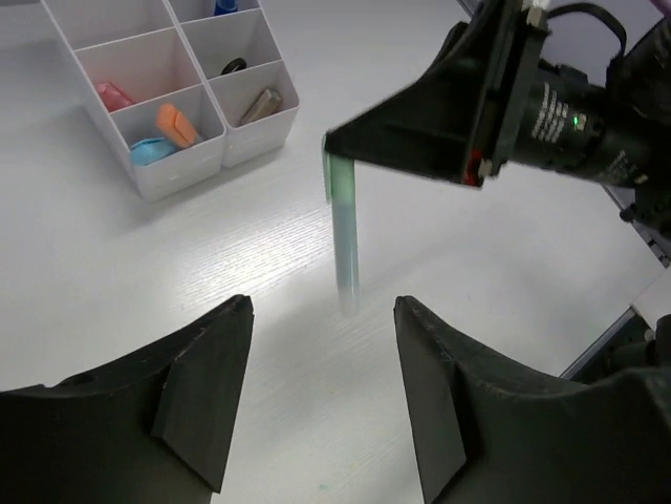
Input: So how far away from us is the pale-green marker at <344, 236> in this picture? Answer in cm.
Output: 26.2 cm.
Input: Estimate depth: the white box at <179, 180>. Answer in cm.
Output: 42.3 cm.
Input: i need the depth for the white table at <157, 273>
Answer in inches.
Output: 15.9 in.
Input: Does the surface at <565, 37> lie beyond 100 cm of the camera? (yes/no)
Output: No.
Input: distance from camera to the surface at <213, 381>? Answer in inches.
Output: 4.3 in.
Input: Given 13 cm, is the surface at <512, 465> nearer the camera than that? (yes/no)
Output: Yes.
